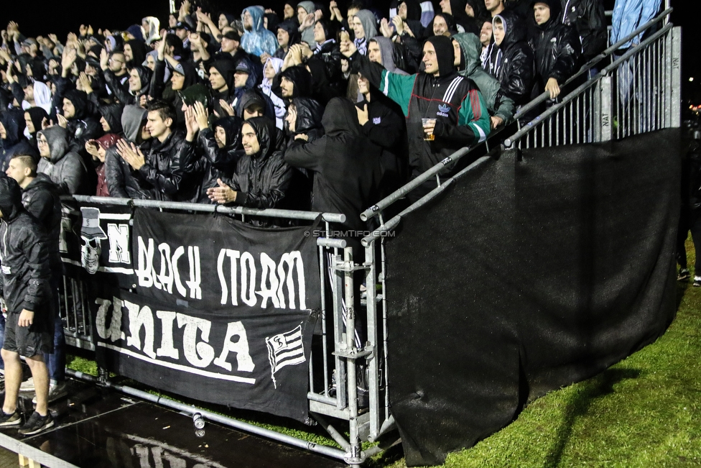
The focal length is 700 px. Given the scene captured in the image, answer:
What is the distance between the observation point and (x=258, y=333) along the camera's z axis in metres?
5.34

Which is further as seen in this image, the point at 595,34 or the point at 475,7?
the point at 475,7

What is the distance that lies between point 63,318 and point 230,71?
13.6 feet

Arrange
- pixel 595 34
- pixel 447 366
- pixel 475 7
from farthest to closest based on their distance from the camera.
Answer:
pixel 475 7, pixel 595 34, pixel 447 366

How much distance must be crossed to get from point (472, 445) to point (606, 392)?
1.49 m

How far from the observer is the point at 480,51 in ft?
25.6

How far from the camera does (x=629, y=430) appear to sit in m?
5.18

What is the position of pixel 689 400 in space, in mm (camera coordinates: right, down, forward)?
(2675, 1308, 5551)

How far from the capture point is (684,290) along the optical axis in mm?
8617

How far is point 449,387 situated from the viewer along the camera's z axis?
4910mm

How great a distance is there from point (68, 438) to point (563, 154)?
183 inches

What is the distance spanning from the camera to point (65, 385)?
693 centimetres

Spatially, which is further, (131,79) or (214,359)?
(131,79)

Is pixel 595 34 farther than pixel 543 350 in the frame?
Yes

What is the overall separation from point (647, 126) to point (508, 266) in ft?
8.82

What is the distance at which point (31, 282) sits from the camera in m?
5.99

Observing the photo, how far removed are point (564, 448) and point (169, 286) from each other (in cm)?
344

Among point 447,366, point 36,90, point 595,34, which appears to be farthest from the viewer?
point 36,90

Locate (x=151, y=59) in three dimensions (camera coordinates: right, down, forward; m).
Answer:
(-3.13, -2.75, 11.09)

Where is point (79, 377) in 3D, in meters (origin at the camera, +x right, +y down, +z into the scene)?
(-2.74, 1.44, 7.11)

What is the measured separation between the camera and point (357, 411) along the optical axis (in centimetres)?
477

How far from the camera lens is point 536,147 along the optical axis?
17.8ft

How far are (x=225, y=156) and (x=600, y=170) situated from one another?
11.5 feet
